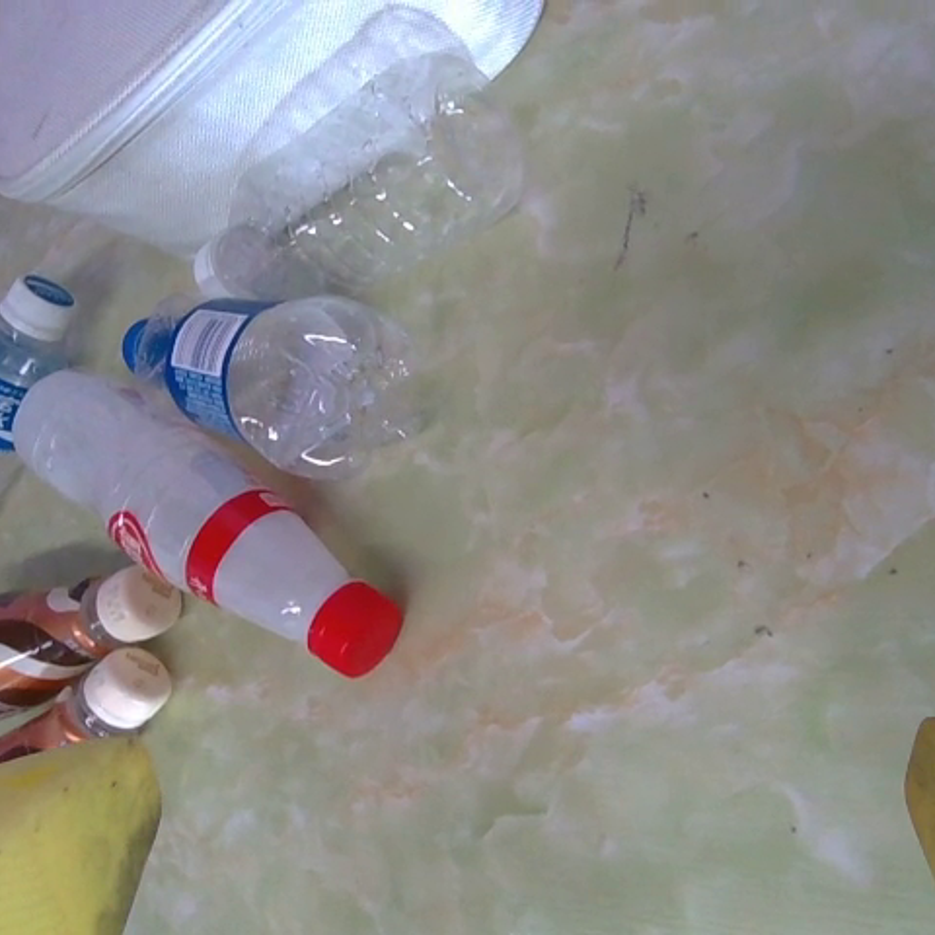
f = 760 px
Input: is a 4 inches opening between the fingers wide enough for the blue-labelled bottle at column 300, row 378? (yes/no)
Output: yes
Input: which way should the blue-labelled bottle move sideways to be horizontally centered in the image? one word please.
Output: right
